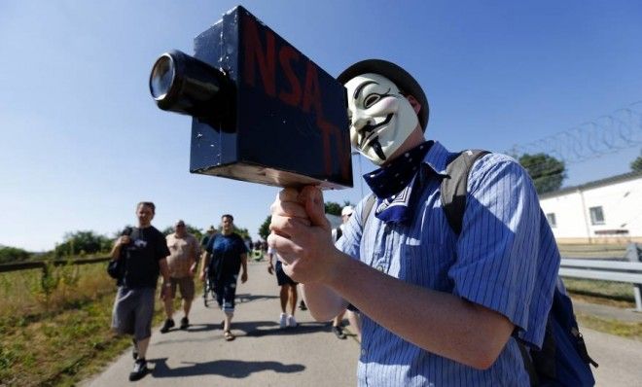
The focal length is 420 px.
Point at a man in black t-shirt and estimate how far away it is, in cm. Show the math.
Position in the image: (140, 283)
Edges: (132, 380), (146, 201)
Size in the image = √((146 - 132)² + (380 - 201)²) = 180 px
Real size ≈ 169.9 cm
Distance = focal length · real size / size in the image = 420 · 169.9 / 180 = 396.4 cm
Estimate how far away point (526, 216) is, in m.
1.119
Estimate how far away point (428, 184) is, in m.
1.333
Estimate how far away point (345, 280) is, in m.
1.100
